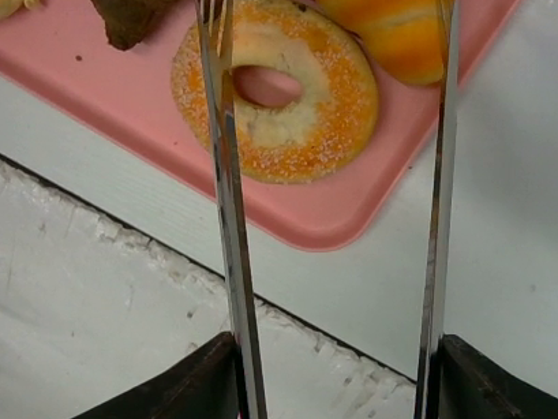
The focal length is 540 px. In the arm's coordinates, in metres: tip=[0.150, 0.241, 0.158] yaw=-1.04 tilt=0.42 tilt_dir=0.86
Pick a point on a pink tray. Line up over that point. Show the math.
Pink tray: pixel (51, 48)
Spot straight below the gripper: (381, 174)
Offset right in the picture: about -0.175 m
Offset up in the picture: about 0.064 m
Picture right, in the arm's axes = (cos(yaw), sin(yaw)) = (cos(-1.04), sin(-1.04)) = (0.506, -0.862)
Picture up, in the arm's axes = (-sin(yaw), cos(yaw)) = (0.862, 0.506)
Move = offset right * picture right + offset up * picture up = -0.175 * (0.506, -0.862) + 0.064 * (0.862, 0.506) = (-0.033, 0.183) m
Goal = tip + move = (0.150, 0.241) + (-0.033, 0.183) = (0.117, 0.424) m
Length of the move = sqrt((-0.033)^2 + 0.183^2) = 0.186 m
Lined up before moving (within 0.02 m)? 0.186 >= 0.02, so no
